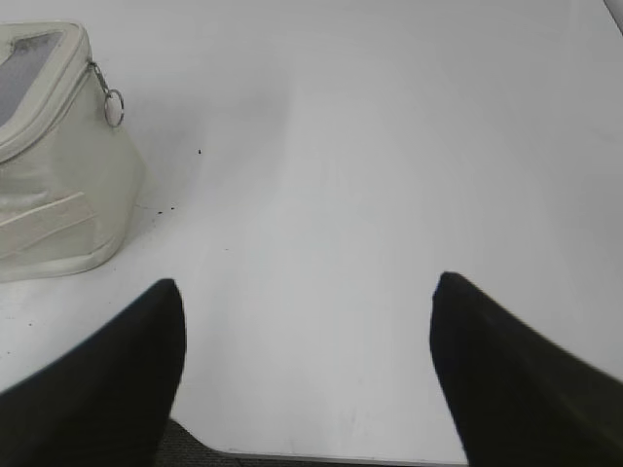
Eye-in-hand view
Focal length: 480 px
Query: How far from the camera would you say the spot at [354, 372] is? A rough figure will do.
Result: 324mm
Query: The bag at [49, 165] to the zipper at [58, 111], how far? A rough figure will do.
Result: 37mm
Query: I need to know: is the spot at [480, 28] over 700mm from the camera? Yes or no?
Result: no
